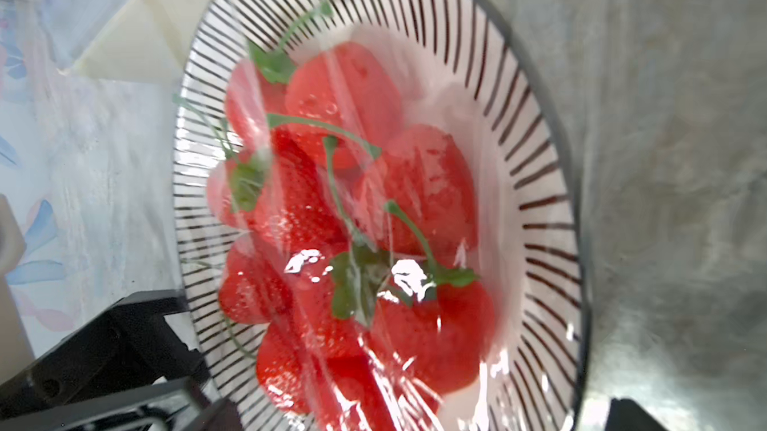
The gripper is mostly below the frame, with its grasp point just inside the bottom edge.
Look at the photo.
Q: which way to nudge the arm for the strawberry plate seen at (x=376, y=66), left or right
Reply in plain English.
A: For alignment with the strawberry plate, the direction of travel is left.
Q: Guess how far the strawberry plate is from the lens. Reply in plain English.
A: The camera is separated from the strawberry plate by 13.7 centimeters.
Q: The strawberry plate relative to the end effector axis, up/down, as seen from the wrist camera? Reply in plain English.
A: The up/down move of the end effector in its own frame that lines it up with the strawberry plate is 6.7 centimeters up.
